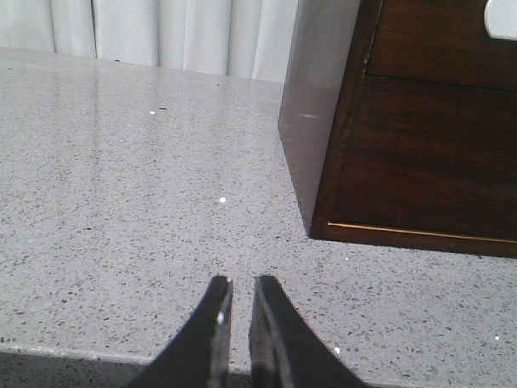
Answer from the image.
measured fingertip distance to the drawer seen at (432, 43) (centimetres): 19.8
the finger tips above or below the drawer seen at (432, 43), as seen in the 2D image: below
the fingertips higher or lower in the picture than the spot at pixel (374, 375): higher
